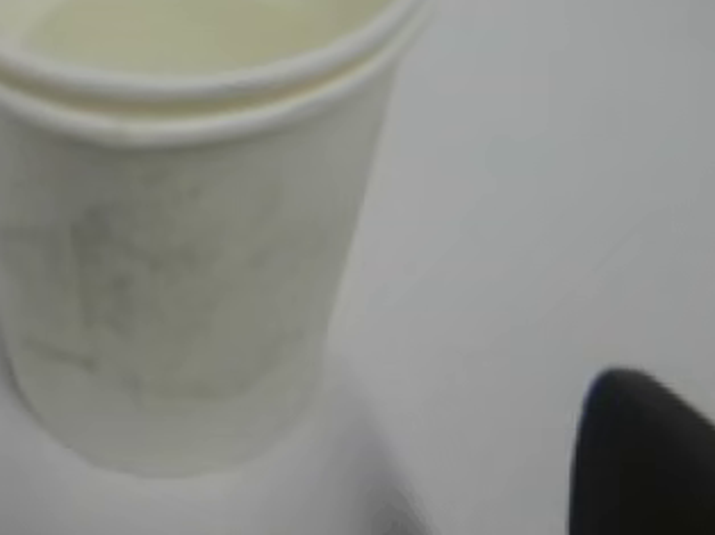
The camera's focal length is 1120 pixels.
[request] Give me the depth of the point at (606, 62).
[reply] approximately 26.1 cm
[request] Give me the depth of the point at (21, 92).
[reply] approximately 10.9 cm
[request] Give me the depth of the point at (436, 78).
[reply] approximately 25.0 cm
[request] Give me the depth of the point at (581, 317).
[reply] approximately 20.4 cm
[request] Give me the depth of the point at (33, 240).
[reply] approximately 12.9 cm
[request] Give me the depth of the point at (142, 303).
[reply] approximately 13.3 cm
